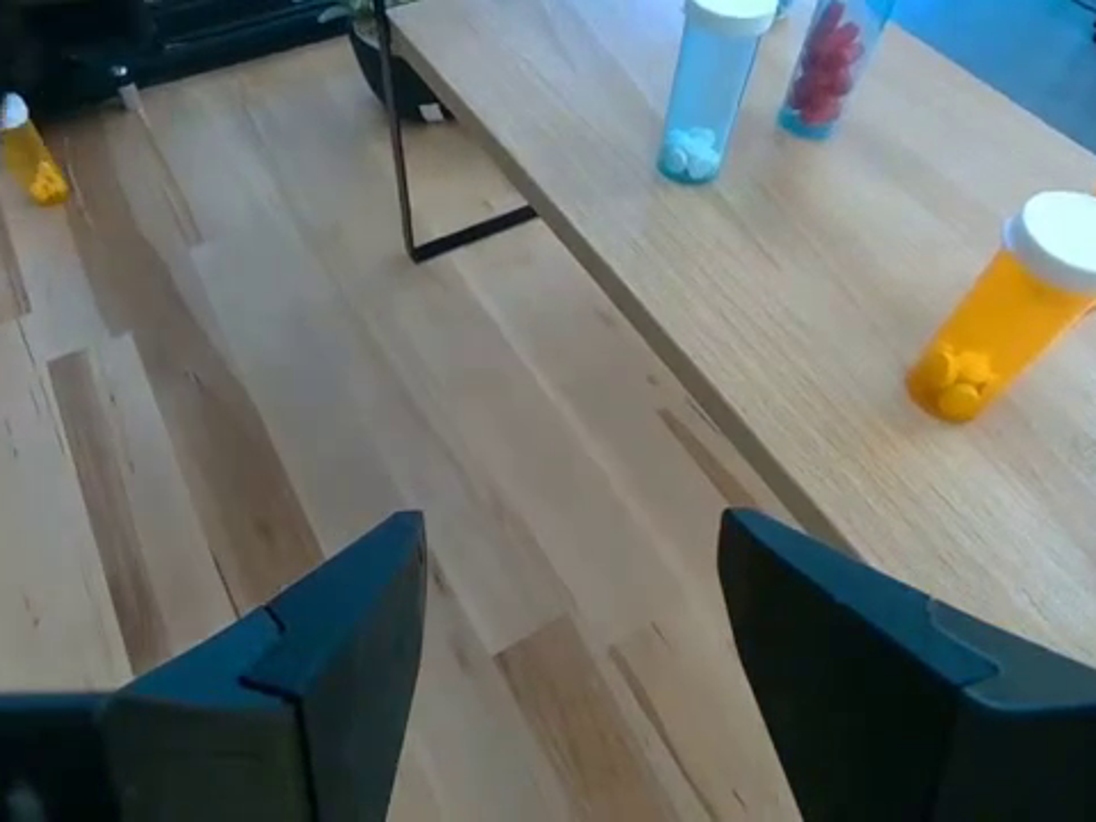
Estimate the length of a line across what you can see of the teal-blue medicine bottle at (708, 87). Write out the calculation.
Physical size ≈ 2.2 cm
Edges: (674, 82), (743, 94)
Size in the image = √((743 - 674)² + (94 - 82)²) = 70 px
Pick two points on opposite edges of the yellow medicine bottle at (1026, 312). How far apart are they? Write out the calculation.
Physical size ≈ 2.3 cm
Edges: (987, 268), (1052, 342)
Size in the image = √((1052 - 987)² + (342 - 268)²) = 98 px
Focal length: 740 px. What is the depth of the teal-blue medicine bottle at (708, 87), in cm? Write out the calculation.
Depth = focal length · physical size / size in the image = 740 · 2.2 / 70 = 23.3 cm
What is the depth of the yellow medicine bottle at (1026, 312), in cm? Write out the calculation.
Depth = focal length · physical size / size in the image = 740 · 2.3 / 98 = 17.4 cm
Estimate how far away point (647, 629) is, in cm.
31.9
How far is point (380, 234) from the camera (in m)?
0.446
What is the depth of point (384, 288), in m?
0.422
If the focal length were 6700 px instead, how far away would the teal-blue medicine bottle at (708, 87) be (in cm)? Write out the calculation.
Depth = focal length · physical size / size in the image = 6700 · 2.2 / 70 = 210.6 cm
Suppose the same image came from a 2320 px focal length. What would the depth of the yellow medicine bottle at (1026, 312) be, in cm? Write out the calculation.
Depth = focal length · physical size / size in the image = 2320 · 2.3 / 98 = 54.4 cm
